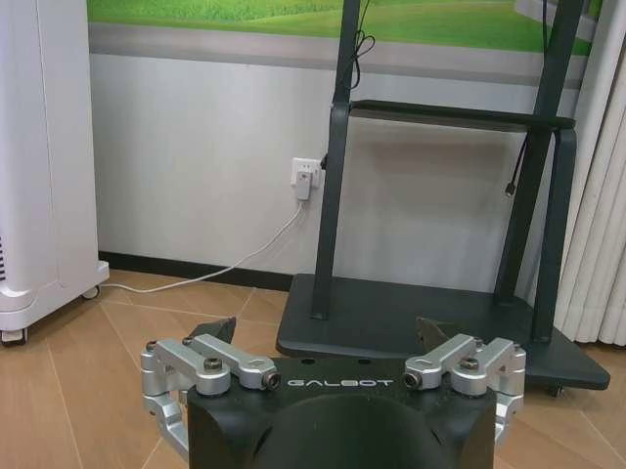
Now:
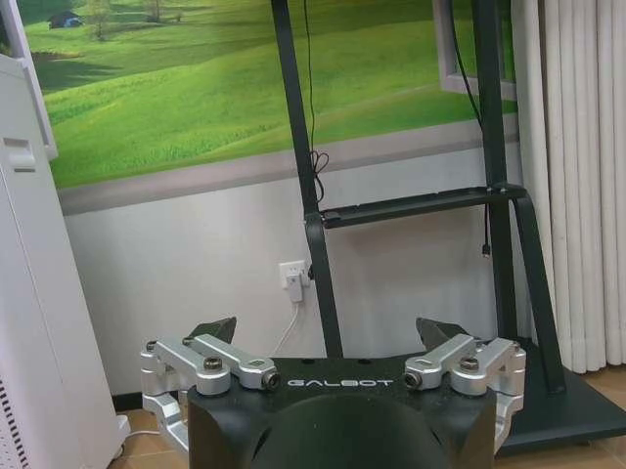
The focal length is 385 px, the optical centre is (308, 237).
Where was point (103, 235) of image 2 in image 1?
[125, 84]
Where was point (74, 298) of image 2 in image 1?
[82, 121]
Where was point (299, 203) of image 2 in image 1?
[331, 99]
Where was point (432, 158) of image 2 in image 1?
[481, 85]
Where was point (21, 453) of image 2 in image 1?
out of view
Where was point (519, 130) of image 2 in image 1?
[585, 75]
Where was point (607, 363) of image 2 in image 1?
[598, 340]
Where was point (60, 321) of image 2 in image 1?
[62, 134]
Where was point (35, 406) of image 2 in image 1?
[20, 199]
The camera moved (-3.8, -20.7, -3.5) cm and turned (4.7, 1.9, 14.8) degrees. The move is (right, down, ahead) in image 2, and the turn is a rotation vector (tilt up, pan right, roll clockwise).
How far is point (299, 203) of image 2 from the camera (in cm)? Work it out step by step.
Match in image 1: (331, 99)
Lens distortion: small
With the camera's turn undone = (331, 99) rotated by (-4.7, -1.9, -14.8) degrees = (287, 134)
Shift in y = 134 - 203 = -69 px
Pixels from centre = 134 - 237 = -103 px
Depth = (focal length * move down - pixels from centre * move ahead) / shift = (385 * (-20.7) - (-103) * (-3.5)) / (-69) = (-7969.5 - 360.5) / (-69) = -8330 / (-69) = 120.7 cm
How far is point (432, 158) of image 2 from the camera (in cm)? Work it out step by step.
Match in image 1: (481, 85)
Lens distortion: small
With the camera's turn undone = (481, 85) rotated by (-4.7, -1.9, -14.8) degrees = (422, 86)
Shift in y = 86 - 158 = -72 px
Pixels from centre = 86 - 237 = -151 px
Depth = (focal length * move down - pixels from centre * move ahead) / shift = (385 * (-20.7) - (-151) * (-3.5)) / (-72) = (-7969.5 - 528.5) / (-72) = -8498 / (-72) = 118.0 cm
